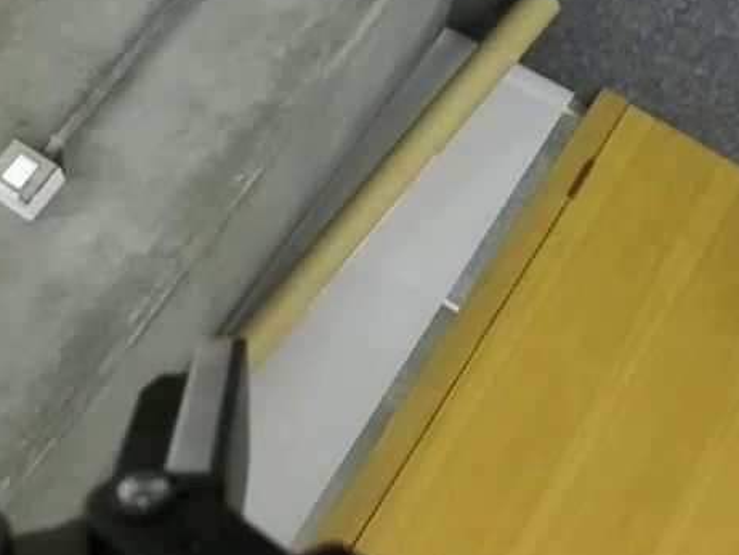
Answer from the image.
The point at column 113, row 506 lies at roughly 11 centimeters from the camera.
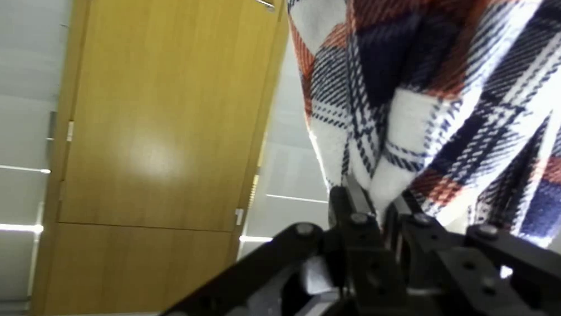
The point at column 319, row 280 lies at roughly 12 centimeters from the camera.
